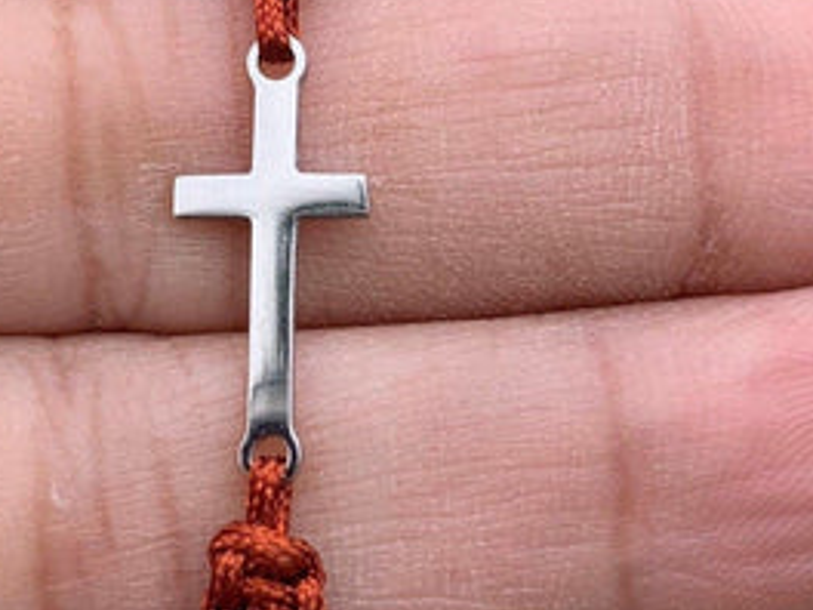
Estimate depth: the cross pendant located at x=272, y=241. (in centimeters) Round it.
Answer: Looks like 15 cm.
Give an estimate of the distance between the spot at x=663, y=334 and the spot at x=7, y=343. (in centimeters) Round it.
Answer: I'd say 3 cm.
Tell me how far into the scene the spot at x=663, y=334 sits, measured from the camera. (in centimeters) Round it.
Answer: Looks like 15 cm.
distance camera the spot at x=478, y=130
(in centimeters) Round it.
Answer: The depth is 16 cm.
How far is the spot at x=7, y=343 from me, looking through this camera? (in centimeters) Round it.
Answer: The depth is 16 cm.
